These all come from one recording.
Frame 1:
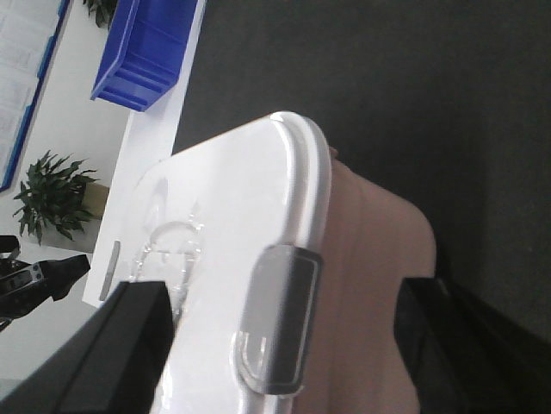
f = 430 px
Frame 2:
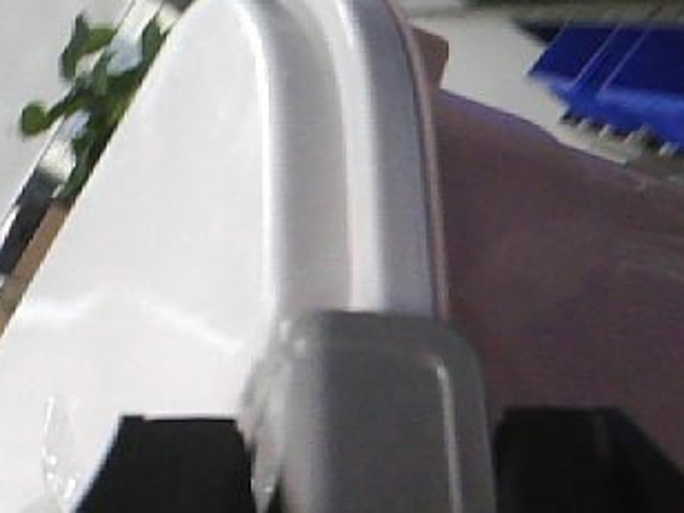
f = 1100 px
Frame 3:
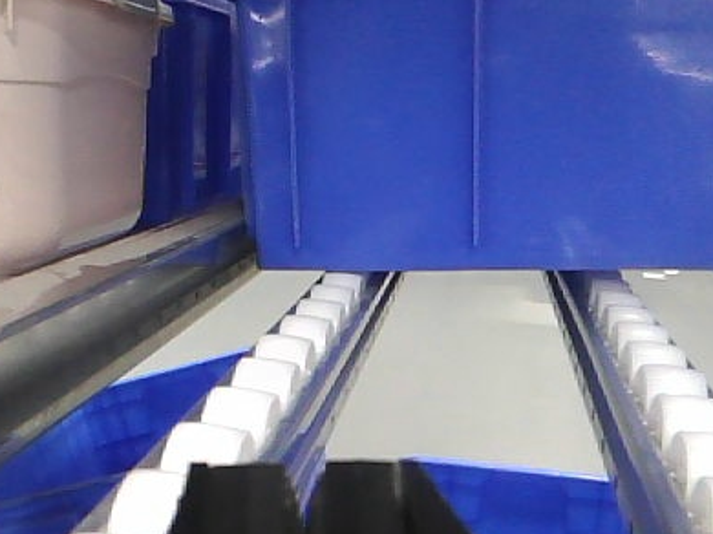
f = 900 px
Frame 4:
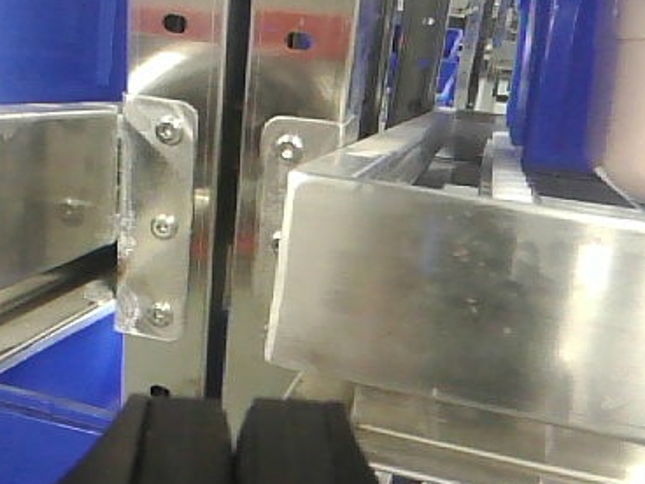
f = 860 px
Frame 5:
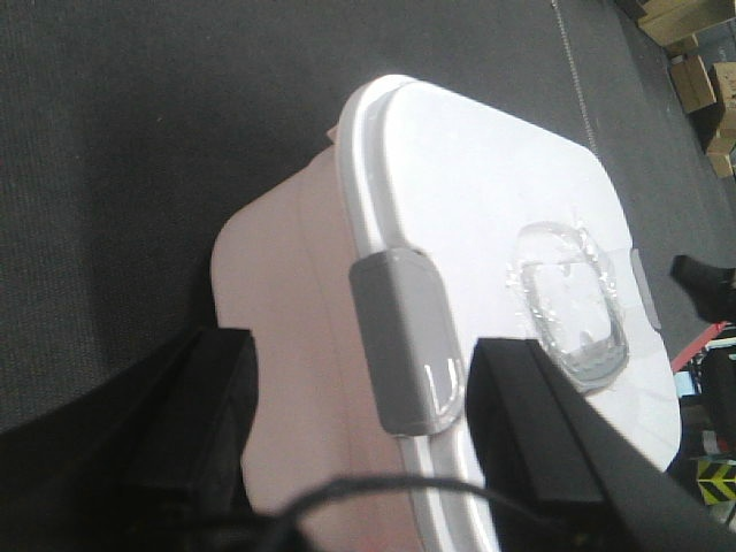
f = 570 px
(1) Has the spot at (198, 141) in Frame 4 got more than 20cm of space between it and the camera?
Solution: yes
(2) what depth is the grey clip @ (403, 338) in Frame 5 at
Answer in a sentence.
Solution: The depth is 20.2cm.
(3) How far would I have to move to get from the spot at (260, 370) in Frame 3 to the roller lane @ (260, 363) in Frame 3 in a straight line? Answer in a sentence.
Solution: It's about 0.6cm.
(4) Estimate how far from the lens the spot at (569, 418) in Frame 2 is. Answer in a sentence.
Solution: The spot at (569, 418) in Frame 2 sits about 11.2cm away.
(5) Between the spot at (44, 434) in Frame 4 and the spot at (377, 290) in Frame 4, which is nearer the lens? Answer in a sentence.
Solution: The closer one is the spot at (377, 290) in Frame 4.
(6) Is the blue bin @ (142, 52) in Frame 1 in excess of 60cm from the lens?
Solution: yes
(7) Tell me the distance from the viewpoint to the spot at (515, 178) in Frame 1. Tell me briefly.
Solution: Roughly 26.4cm from the viewpoint.
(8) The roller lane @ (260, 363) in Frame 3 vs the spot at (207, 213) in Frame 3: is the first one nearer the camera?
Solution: yes
